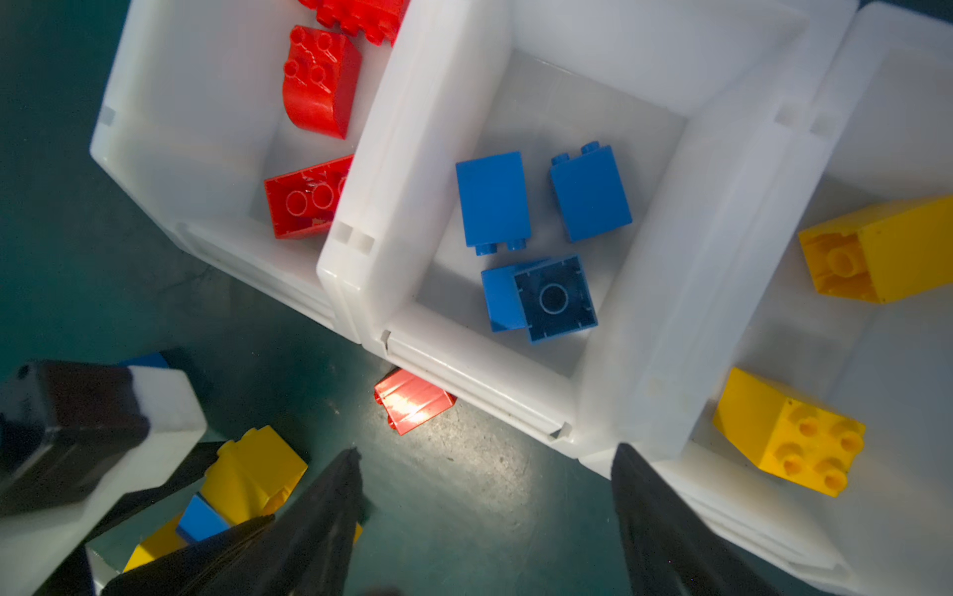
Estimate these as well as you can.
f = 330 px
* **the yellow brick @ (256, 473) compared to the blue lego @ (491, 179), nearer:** blue lego
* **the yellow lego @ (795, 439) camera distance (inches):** 6
